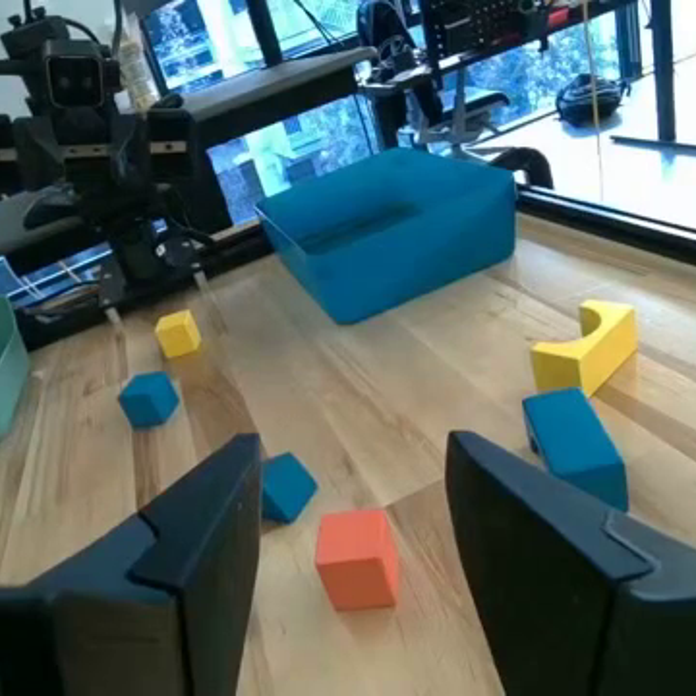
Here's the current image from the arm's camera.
From the camera's view, if the gripper moved a little rightward, would the space between it and the small blue cube @ [149, 397] get smaller or larger? larger
Suppose someone insists the small blue cube @ [149, 397] is not closer to the camera than the orange cube @ [356, 550]. Are they right or wrong? right
If I tell someone standing where the camera is to look left of the blue block @ [287, 480] to find the small blue cube @ [149, 397], is that correct advice? yes
By the rule that equal-sized things look smaller with distance, which of two equal-sized objects at these positions would seem largest, the small blue cube @ [149, 397] or the orange cube @ [356, 550]? the orange cube
